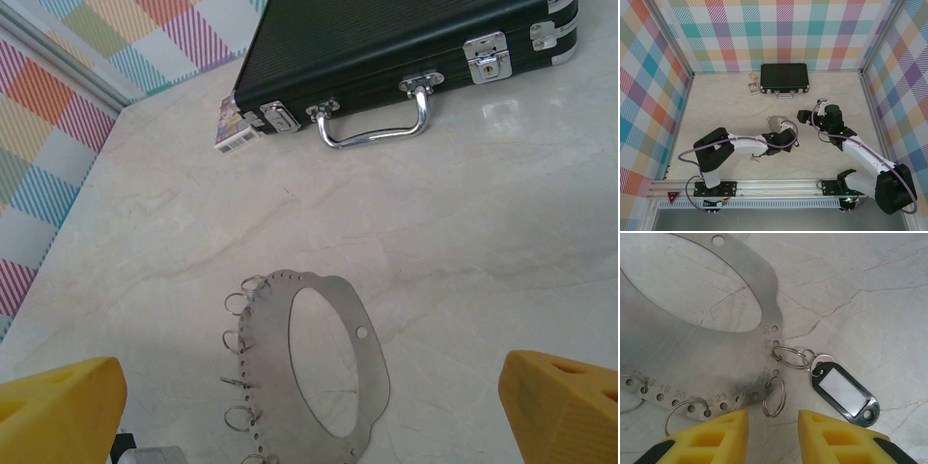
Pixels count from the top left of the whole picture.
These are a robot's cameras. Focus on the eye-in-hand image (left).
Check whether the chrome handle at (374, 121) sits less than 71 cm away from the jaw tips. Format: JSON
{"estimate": true}

